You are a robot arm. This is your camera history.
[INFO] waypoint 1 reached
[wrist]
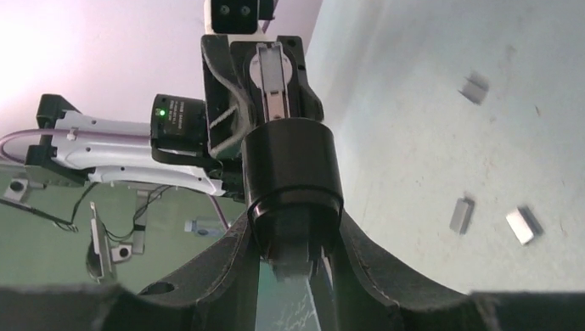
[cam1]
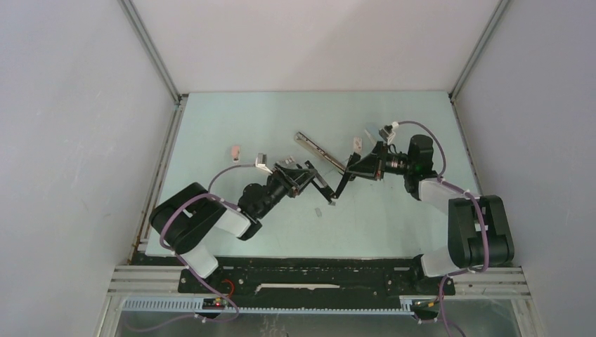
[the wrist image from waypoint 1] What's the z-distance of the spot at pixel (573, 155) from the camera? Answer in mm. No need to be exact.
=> 219 millimeters
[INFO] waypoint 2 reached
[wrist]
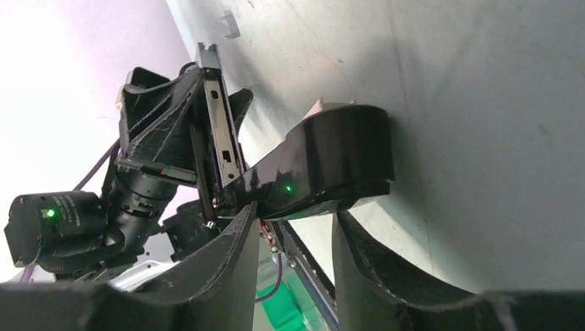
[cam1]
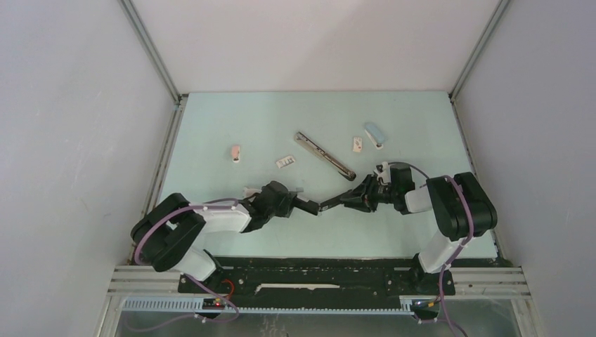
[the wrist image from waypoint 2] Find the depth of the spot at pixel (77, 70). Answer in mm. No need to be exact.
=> 709 millimeters
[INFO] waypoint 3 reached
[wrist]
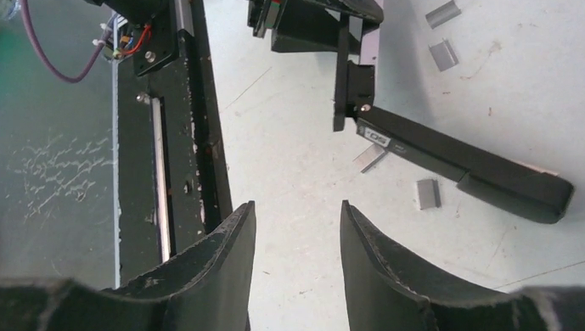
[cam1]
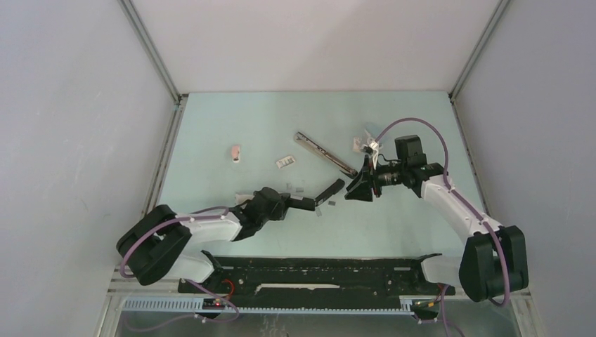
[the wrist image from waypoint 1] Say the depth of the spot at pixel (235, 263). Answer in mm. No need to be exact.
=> 87 millimeters
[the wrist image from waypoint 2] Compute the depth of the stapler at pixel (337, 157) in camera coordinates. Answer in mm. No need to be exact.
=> 101 millimeters
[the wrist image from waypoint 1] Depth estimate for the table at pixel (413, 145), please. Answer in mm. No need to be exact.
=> 377 millimeters
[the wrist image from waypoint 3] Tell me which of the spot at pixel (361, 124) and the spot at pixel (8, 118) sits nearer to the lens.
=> The spot at pixel (361, 124)
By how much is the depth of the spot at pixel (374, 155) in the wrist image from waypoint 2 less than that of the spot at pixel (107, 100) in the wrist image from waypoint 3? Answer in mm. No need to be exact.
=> 405 millimeters
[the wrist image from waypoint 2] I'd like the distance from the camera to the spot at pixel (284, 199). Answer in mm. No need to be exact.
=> 129 millimeters
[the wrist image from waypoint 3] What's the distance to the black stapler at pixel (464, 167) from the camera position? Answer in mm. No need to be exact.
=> 230 millimeters
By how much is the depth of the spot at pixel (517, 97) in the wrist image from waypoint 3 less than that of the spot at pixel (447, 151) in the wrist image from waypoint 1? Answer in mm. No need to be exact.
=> 55 millimeters
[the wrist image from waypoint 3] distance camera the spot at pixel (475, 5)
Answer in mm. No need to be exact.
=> 307 millimeters
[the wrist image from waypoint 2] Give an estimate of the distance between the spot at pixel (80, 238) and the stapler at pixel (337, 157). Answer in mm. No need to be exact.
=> 288 millimeters
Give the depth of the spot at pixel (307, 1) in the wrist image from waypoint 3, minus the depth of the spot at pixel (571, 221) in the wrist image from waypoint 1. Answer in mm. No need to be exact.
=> 64 millimeters
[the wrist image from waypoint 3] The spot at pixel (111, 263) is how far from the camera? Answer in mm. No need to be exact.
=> 413 millimeters
